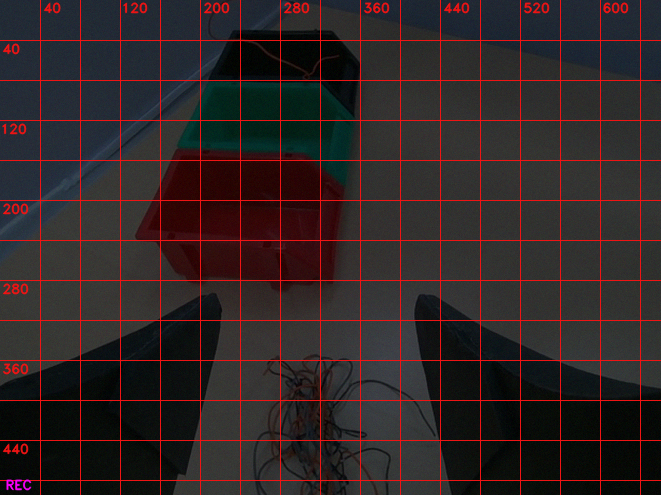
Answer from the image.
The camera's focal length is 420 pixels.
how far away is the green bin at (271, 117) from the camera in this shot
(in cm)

about 53.5 cm

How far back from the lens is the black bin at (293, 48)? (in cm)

about 58.4 cm

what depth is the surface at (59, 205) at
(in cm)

about 52.5 cm

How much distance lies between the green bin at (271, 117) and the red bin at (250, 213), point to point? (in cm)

about 13.6 cm

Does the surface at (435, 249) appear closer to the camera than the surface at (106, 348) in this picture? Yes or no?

no

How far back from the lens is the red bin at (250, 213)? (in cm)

about 48.6 cm

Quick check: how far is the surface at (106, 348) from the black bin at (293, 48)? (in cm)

about 57.3 cm

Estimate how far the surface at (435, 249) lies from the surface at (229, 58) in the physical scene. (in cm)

about 36.8 cm

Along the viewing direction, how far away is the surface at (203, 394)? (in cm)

about 13.2 cm

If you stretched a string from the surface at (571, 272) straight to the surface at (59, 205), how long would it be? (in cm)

about 60.2 cm

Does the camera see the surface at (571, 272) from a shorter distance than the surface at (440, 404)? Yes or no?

no

